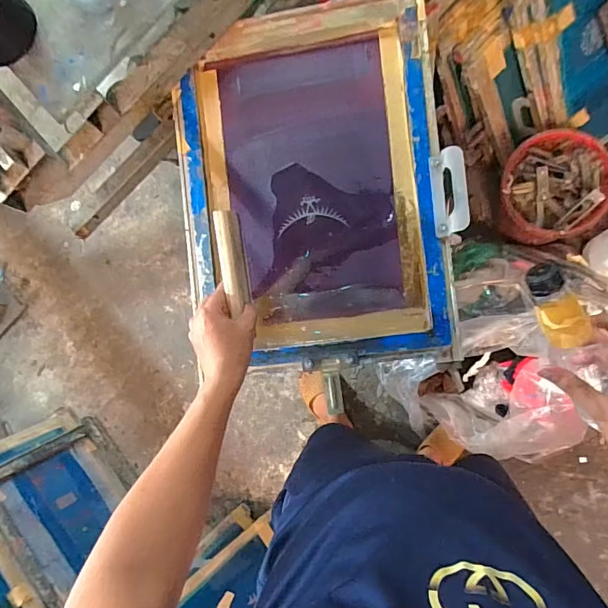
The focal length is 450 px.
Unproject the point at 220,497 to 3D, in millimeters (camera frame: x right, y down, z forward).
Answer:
(-254, 593, 1337)

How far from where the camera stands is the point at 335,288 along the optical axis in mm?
694

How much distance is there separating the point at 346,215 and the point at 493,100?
25.95 inches

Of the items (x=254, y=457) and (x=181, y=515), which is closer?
(x=181, y=515)

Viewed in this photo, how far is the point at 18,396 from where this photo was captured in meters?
1.501

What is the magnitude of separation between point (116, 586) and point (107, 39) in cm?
67.5

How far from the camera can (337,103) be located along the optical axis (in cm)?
72.2

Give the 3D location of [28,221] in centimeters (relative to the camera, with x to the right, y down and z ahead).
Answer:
(-94.5, -27.9, 159.7)

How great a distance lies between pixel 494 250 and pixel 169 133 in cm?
84.2

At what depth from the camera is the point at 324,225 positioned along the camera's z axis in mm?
707

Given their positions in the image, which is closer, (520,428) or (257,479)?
(520,428)

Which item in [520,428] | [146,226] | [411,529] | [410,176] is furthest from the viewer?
[146,226]

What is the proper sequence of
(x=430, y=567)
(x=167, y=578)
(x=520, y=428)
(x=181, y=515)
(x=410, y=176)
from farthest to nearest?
(x=520, y=428) → (x=410, y=176) → (x=181, y=515) → (x=167, y=578) → (x=430, y=567)

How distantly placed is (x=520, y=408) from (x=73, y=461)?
4.248 ft

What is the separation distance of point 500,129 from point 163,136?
845 mm

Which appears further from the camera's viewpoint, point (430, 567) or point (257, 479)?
point (257, 479)

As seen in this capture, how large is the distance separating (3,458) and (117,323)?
19.49 inches

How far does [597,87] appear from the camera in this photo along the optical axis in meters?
1.089

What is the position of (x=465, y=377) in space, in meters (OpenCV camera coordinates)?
(0.426, 0.195, 1.163)

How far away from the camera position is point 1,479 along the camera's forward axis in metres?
1.227

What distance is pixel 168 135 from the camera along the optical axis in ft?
2.414

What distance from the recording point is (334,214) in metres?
0.705

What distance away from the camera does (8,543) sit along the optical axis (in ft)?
3.797
